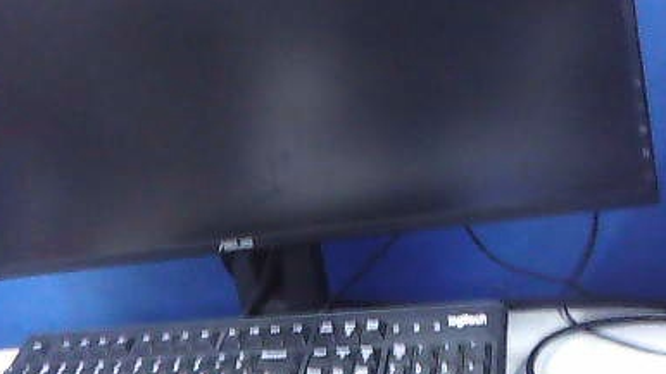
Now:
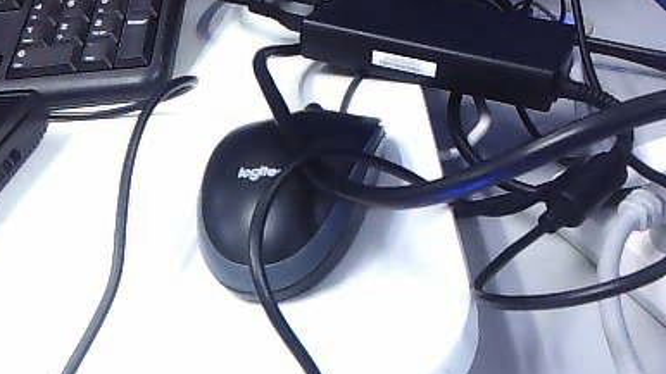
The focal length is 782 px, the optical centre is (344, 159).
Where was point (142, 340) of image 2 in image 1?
out of view
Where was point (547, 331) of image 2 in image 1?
out of view
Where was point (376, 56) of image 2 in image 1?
out of view
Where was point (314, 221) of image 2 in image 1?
out of view
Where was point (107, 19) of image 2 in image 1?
out of view
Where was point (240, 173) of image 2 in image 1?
out of view
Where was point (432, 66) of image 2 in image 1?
out of view
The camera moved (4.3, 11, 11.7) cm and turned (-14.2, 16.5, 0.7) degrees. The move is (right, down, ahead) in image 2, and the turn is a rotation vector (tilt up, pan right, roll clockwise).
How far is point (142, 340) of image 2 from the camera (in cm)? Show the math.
Same point in image 1: out of view, so can't triangulate
Depth ≈ 25.1 cm
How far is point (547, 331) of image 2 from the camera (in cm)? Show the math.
Same point in image 1: out of view, so can't triangulate
Depth ≈ 29.7 cm
